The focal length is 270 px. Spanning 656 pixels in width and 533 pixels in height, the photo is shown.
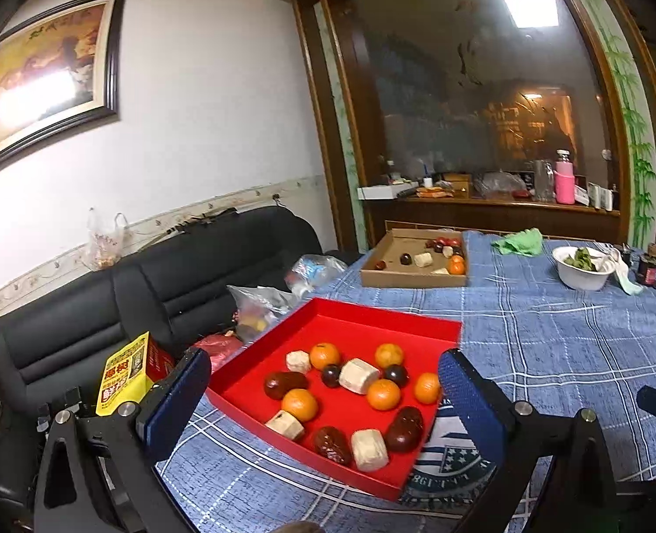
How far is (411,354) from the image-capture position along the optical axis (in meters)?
0.320

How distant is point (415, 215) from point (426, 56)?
0.815 m

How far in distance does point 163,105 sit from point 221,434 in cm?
149.3

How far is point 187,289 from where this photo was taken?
1020mm

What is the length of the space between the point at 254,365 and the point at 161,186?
1.192 metres

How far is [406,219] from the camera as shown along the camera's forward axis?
1169 mm

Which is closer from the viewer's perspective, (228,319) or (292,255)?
(228,319)

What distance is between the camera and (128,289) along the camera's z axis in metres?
0.857

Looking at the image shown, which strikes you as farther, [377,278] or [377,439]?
[377,278]

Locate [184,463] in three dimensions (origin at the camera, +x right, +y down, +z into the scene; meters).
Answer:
(-0.138, 0.188, 0.179)

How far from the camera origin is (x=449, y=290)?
43.5 centimetres

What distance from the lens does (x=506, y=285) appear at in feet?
1.403

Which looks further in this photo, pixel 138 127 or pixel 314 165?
pixel 314 165

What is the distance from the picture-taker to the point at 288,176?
1607 millimetres

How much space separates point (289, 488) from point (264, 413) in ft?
0.326

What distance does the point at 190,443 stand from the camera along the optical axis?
0.667 ft

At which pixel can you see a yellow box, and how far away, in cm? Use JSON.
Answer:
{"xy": [123, 377], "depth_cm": 58.3}

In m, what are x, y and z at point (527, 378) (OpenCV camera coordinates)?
(0.229, 0.127, 0.225)
